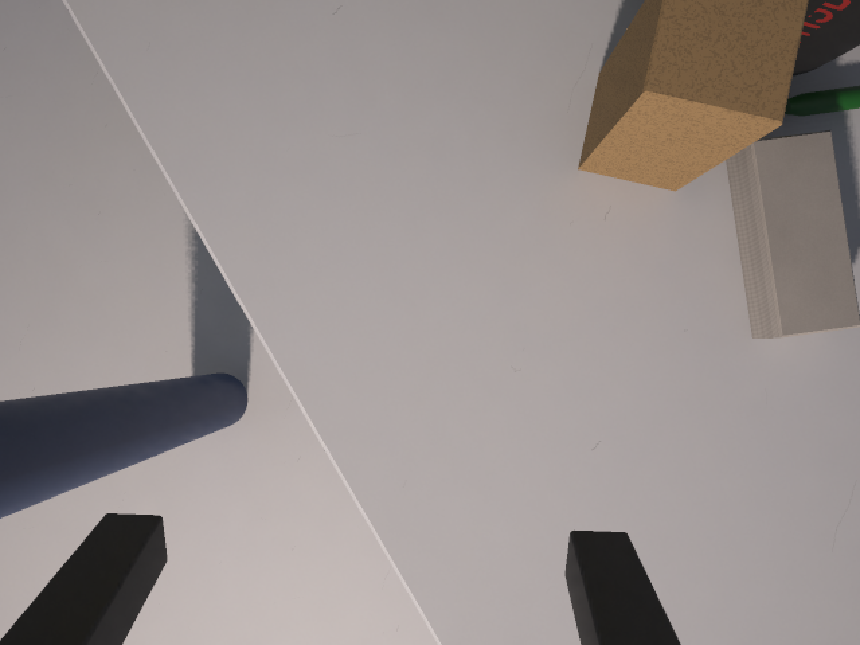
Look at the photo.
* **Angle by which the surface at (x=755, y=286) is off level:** 90 deg
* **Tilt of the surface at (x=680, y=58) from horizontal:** 0 deg
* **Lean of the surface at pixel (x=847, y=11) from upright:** 0 deg
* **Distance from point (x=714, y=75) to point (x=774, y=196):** 96 mm
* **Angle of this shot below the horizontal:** 88 deg
